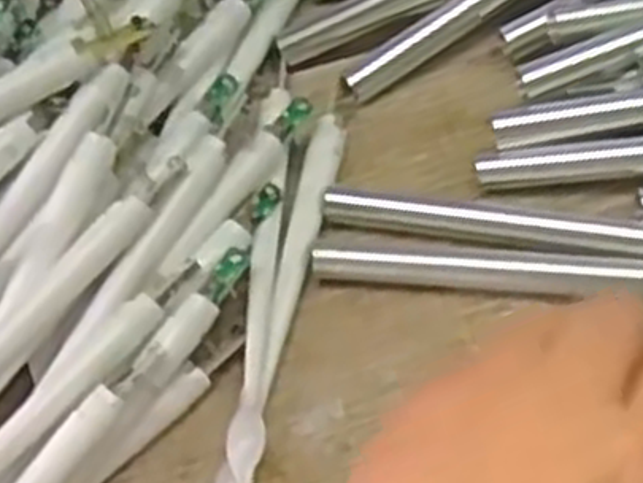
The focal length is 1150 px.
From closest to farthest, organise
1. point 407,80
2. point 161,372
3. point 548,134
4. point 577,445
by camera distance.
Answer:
point 577,445 → point 161,372 → point 548,134 → point 407,80

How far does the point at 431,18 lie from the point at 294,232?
0.095 meters

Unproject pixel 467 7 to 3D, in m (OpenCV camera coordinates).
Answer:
(0.051, -0.082, 0.402)

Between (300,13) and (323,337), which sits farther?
(300,13)

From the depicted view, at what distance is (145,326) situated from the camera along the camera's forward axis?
342 millimetres

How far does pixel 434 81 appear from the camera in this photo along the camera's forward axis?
40.7 centimetres

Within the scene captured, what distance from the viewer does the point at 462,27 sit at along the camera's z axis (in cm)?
40.5

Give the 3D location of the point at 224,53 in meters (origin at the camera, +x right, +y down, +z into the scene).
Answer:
(-0.033, -0.064, 0.404)

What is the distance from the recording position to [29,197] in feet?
1.166

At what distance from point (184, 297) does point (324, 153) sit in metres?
0.072

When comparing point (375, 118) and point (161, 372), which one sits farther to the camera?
point (375, 118)

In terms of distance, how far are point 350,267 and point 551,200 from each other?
2.69 inches

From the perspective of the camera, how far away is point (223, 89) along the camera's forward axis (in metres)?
0.388

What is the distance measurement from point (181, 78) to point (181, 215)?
56mm

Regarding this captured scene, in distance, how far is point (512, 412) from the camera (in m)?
0.238

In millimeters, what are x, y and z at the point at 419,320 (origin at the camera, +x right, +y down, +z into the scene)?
(31, 25, 360)

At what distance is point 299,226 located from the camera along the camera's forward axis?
37.1cm

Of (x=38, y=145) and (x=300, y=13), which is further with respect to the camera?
(x=300, y=13)

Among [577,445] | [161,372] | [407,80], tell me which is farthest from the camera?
[407,80]

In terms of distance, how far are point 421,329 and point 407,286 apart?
0.015 metres

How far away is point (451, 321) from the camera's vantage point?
0.357m

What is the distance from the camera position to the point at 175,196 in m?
0.358

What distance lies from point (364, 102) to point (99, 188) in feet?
0.335
